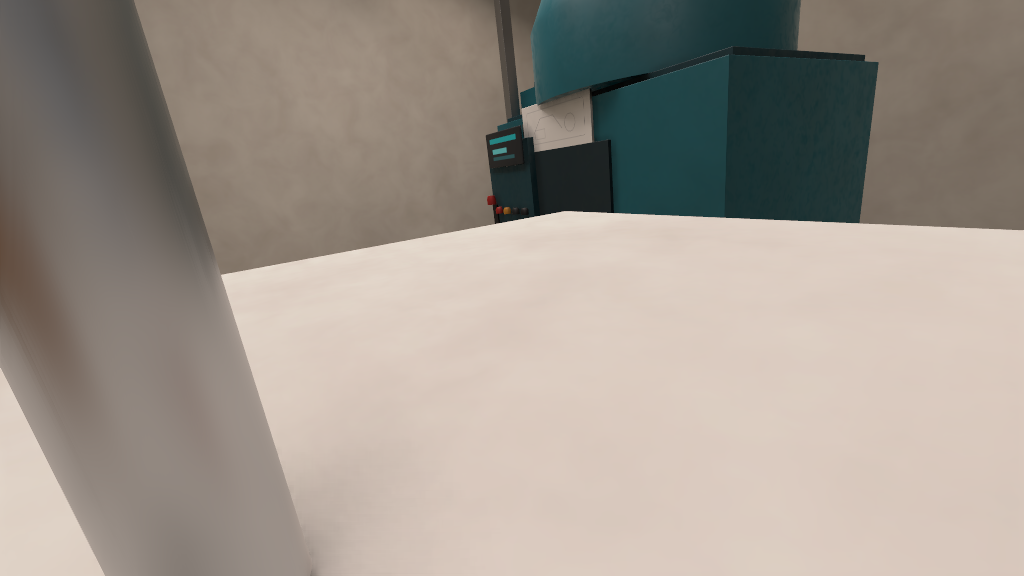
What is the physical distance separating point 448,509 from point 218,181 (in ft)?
15.890

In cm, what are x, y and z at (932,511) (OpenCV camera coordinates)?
(8.1, 4.3, 8.0)

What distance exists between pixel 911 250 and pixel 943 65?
14.049 ft

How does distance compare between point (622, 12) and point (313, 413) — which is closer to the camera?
point (313, 413)

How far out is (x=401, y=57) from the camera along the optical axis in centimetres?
454.0

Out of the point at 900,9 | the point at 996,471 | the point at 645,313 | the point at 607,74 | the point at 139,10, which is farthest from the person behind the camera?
the point at 139,10

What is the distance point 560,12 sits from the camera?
1.564 meters

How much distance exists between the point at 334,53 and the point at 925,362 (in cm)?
512.5

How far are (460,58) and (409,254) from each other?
521.4 centimetres

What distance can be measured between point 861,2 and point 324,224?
5191 mm

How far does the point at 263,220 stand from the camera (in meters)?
4.161

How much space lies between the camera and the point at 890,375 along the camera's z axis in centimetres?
12.4

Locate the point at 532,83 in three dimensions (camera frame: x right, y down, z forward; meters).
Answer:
(0.269, -2.681, 5.409)

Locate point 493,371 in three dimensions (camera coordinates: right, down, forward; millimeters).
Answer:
(-7, 31, 156)

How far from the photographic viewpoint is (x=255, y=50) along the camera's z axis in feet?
12.732

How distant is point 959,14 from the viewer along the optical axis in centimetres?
286.3

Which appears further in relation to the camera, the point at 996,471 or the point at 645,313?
the point at 645,313

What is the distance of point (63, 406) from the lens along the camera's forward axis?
0.169 ft

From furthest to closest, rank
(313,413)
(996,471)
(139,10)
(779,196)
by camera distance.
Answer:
(139,10) > (779,196) > (313,413) > (996,471)

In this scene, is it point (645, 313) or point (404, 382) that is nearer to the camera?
point (404, 382)

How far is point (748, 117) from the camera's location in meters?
1.243

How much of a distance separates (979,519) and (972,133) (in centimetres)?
444.0

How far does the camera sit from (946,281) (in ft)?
0.627
